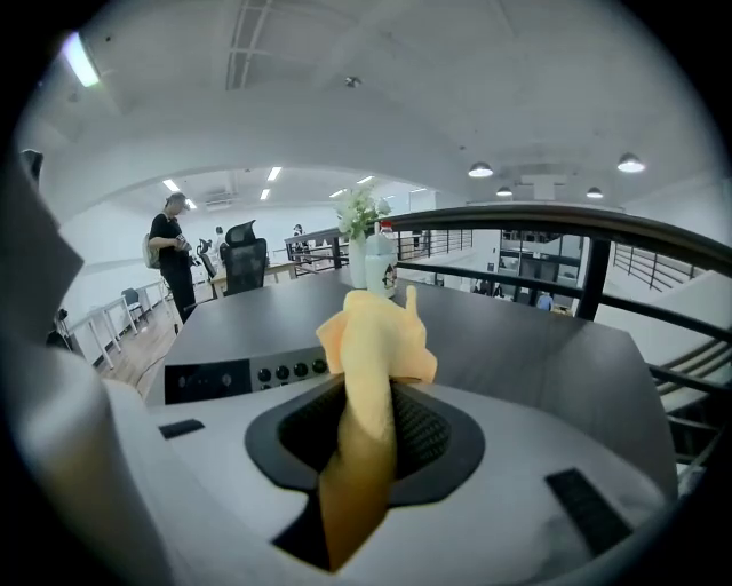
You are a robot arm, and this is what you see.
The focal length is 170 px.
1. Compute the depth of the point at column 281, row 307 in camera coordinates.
510 millimetres, roughly.
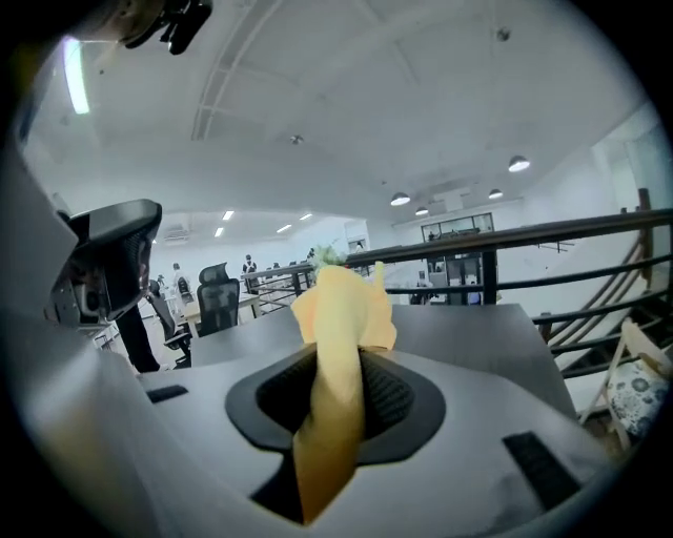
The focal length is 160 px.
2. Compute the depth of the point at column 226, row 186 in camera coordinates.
2219 millimetres, roughly.
